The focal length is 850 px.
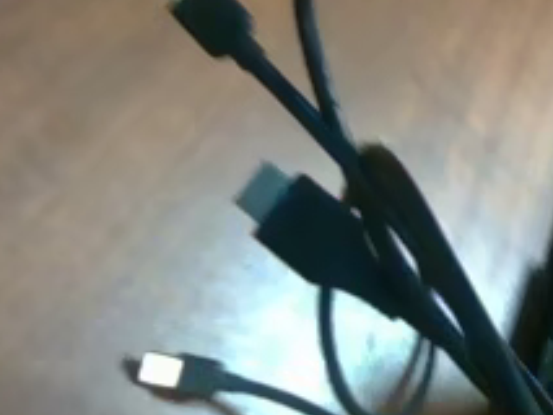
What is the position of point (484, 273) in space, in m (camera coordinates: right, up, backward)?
(0.123, -0.039, -0.489)

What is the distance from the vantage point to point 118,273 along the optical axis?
14.39 inches

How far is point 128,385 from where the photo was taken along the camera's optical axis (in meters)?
0.351

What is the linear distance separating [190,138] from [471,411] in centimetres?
20.4

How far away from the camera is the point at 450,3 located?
0.573 m

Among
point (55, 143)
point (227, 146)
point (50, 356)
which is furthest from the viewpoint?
point (227, 146)

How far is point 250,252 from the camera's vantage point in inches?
15.98

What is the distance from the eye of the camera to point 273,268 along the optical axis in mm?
409

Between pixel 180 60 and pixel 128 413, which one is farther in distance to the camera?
pixel 180 60

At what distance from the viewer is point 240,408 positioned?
0.372 metres

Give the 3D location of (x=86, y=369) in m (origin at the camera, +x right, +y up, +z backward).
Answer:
(-0.071, -0.062, -0.344)

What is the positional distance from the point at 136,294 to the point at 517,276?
24.7 cm

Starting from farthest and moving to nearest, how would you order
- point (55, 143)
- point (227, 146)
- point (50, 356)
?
point (227, 146) → point (55, 143) → point (50, 356)

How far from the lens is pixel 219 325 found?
382 mm

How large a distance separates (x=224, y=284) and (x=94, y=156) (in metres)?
0.080

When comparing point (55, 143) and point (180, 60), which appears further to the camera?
point (180, 60)

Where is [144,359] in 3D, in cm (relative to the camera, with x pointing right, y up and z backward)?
(-5.2, -6.1, -35.8)

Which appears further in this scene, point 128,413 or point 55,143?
point 55,143

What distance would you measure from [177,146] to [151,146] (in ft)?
0.042

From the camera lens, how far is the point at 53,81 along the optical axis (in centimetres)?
38.4

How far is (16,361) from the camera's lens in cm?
33.2

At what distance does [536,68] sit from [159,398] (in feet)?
1.275

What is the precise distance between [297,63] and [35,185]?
0.550ft
